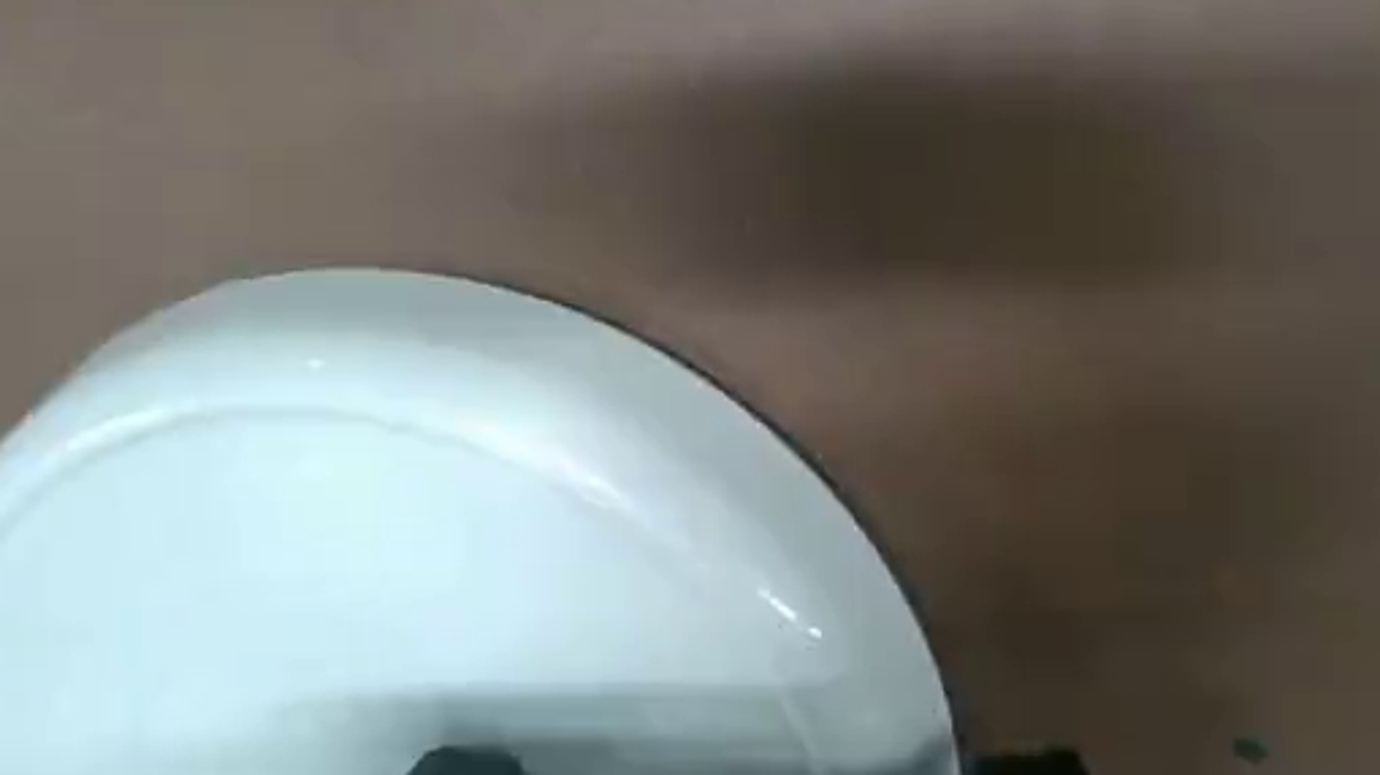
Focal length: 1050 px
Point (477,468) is 28 millimeters above the table.
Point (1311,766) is 0 millimeters above the table.
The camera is 147 millimeters above the table.
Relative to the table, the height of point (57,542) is 27 millimeters.
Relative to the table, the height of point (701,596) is 26 millimeters.
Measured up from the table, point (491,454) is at 28 millimeters.
